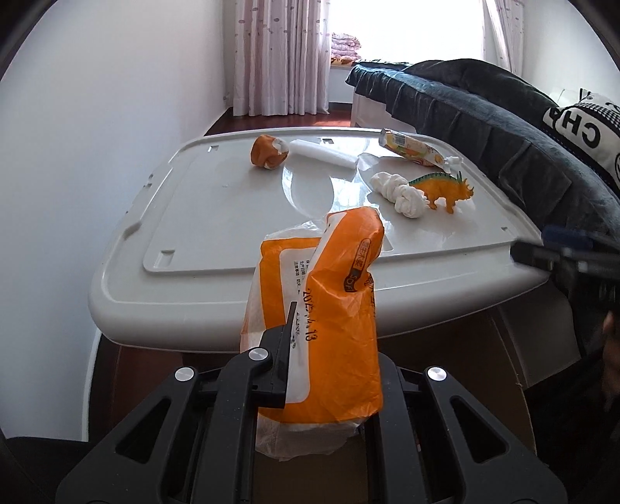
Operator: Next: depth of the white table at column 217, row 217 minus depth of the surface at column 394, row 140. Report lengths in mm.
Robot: -99mm, approximately.
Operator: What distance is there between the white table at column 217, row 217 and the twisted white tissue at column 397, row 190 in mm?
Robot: My estimate is 217mm.
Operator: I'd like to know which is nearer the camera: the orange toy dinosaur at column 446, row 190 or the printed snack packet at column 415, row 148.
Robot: Closer: the orange toy dinosaur
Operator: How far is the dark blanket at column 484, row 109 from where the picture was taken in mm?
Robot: 369mm or so.
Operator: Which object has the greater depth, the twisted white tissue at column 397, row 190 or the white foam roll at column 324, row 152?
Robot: That would be the white foam roll.
